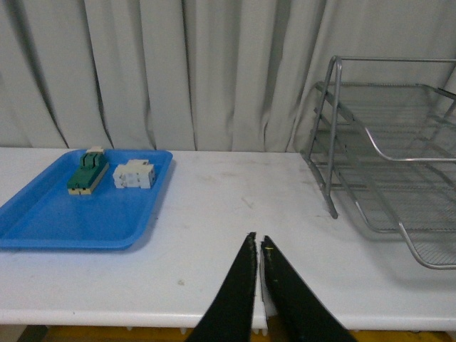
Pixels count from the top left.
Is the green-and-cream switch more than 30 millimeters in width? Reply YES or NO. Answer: YES
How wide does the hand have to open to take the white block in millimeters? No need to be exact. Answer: about 86 millimeters
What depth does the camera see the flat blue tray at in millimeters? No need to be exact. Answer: about 539 millimeters
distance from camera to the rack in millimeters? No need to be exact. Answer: about 394 millimeters
